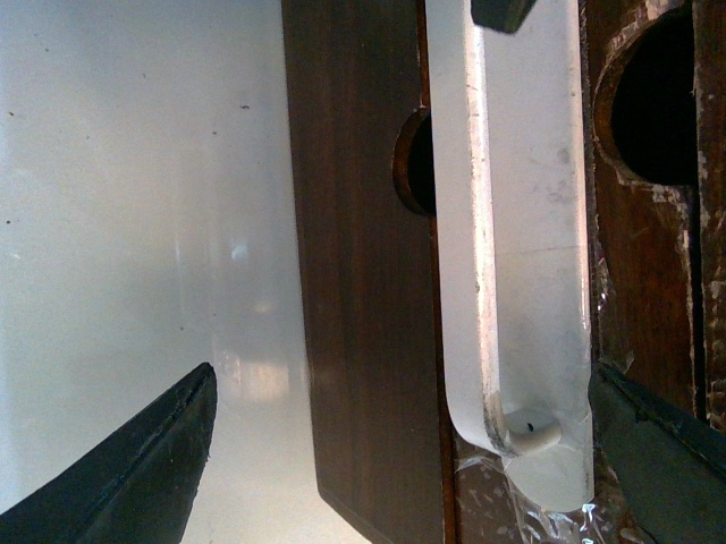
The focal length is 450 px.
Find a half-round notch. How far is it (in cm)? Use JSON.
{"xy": [414, 164], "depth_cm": 16.3}
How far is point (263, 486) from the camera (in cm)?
25.0
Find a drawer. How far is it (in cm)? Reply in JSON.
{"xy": [353, 285], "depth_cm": 20.5}
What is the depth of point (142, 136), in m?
0.215
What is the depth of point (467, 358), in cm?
10.9
